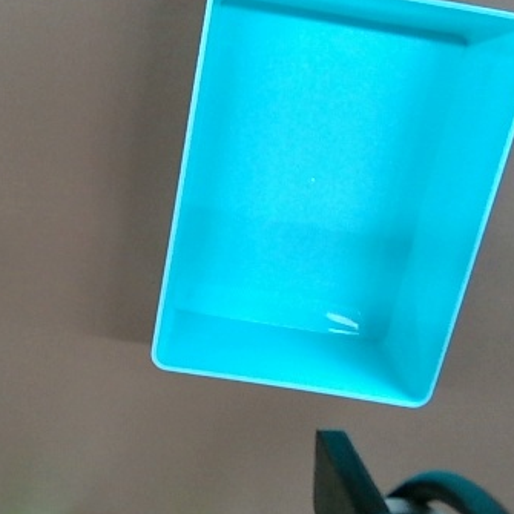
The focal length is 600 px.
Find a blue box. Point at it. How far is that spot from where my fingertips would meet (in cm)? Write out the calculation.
Where the fingertips would meet: pixel (145, 441), depth ≈ 16.4 cm
Blue box: pixel (356, 111), depth ≈ 53.7 cm
Ahead = object depth − fingertip depth = 53.7 − 16.4 = 37.3 cm
Right of the fingertips ≈ 16.6 cm
Down from the fingertips ≈ -16.3 cm
Distance = √(ahead² + right² + down²) = √(37.3² + 16.6² + (-16.3)²) = 44.0 cm
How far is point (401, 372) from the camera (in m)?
0.546
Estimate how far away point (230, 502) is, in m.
0.661
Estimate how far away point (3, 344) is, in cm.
61.3
